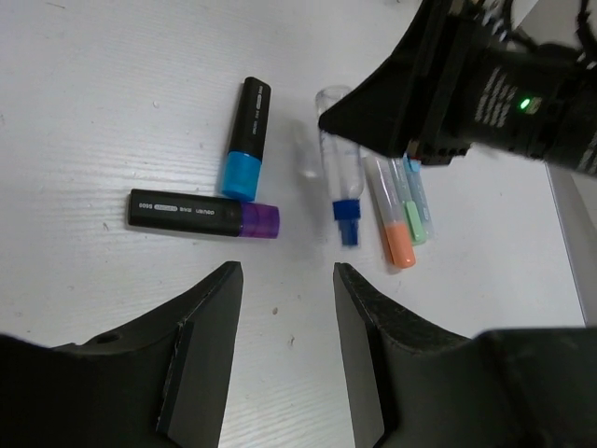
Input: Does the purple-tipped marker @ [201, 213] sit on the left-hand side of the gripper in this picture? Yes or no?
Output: Yes
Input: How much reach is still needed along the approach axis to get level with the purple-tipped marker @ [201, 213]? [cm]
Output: 8.2 cm
